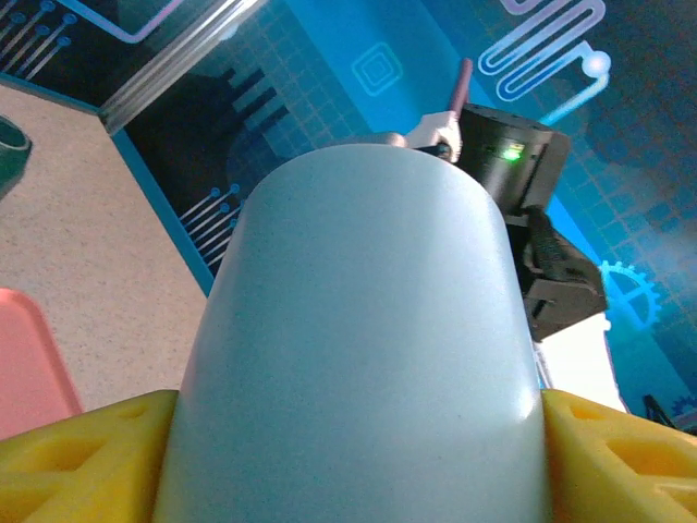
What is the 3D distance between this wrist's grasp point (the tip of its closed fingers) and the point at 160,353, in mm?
567

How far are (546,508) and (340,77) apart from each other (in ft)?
2.56

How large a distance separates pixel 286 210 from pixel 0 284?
507 millimetres

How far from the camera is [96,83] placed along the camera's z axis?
0.78 meters

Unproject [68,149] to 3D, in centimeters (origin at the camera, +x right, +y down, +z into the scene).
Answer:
(-44.5, -17.6, 66.6)

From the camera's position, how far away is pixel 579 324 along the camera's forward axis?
0.31 meters

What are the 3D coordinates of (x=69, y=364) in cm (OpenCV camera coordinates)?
(-30.7, 11.4, 46.1)

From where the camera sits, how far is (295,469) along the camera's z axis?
0.185ft

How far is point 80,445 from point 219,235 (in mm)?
796

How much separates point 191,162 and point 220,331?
33.16 inches

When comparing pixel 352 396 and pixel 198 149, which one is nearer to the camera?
pixel 352 396

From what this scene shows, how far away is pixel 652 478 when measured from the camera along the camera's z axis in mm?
61

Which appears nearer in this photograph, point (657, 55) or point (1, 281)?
point (1, 281)

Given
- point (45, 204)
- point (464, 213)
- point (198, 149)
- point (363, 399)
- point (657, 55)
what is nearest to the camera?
point (363, 399)

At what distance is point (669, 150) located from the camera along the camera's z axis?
0.64m

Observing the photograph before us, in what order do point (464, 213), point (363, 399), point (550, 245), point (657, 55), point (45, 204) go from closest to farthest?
point (363, 399) → point (464, 213) → point (550, 245) → point (45, 204) → point (657, 55)

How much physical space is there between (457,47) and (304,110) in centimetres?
28.6

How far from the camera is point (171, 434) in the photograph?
3.07 inches

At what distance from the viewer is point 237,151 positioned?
81.3cm

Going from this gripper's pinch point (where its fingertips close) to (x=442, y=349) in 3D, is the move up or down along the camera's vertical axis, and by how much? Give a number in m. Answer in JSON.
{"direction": "up", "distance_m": 0.020}

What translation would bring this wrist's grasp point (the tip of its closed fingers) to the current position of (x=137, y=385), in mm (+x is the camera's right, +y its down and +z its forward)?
(-264, 120, 431)

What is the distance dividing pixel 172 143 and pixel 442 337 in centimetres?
89.5

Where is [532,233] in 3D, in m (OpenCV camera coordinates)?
(0.115, -0.017, 0.265)

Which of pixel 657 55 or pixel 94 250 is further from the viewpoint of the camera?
pixel 657 55

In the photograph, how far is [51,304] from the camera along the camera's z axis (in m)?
0.48

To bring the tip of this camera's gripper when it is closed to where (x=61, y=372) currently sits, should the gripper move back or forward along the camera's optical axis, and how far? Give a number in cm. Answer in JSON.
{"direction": "forward", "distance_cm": 34.6}

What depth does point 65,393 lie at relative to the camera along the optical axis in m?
0.43
